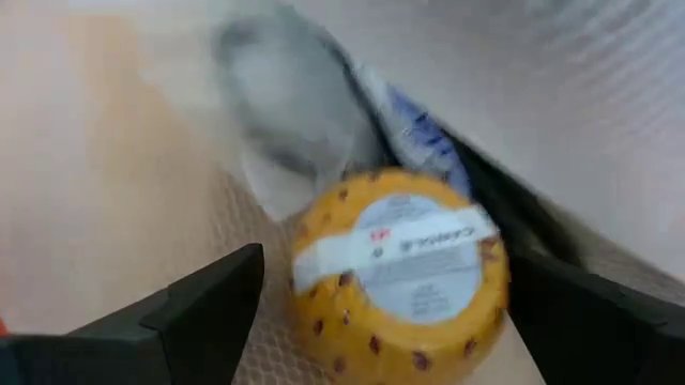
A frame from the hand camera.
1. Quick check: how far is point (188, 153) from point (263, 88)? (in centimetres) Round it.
4cm
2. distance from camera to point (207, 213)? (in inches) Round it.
5in
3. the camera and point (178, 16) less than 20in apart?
yep
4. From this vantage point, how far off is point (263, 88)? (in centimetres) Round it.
15cm
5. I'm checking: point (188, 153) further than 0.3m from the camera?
nope
